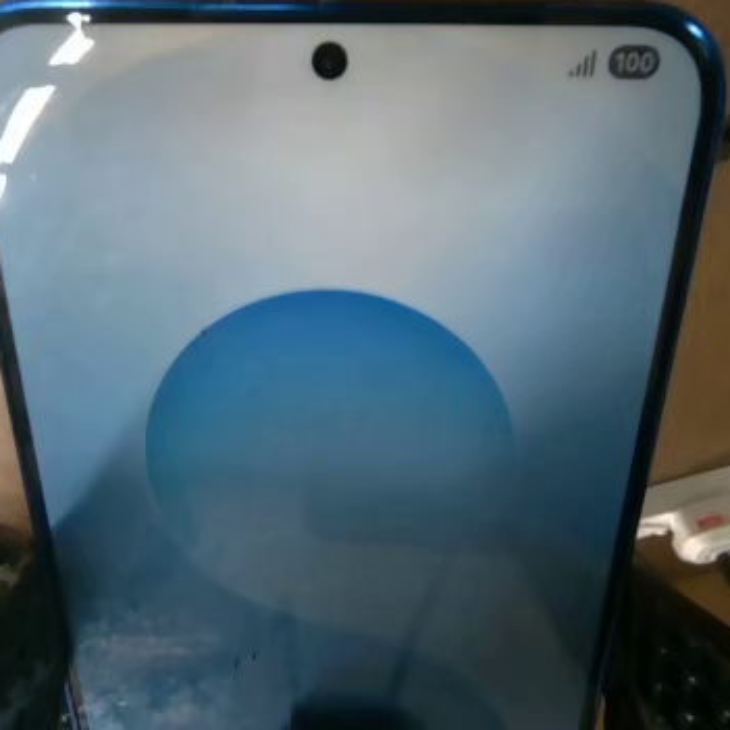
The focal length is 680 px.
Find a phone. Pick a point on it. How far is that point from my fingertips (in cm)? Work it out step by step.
Where the fingertips would meet: pixel (339, 595), depth ≈ 9.5 cm
Phone: pixel (333, 206), depth ≈ 7.4 cm
Forward = object depth − fingertip depth = 7.4 − 9.5 = -2.1 cm
Right of the fingertips ≈ 0.0 cm
Down from the fingertips ≈ -5.0 cm
Total distance = √(forward² + right² + down²) = √((-2.1)² + 0.0² + (-5.0)²) = 5.4 cm
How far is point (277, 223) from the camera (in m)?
0.07
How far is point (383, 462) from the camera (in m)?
0.08
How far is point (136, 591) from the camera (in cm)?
9.1
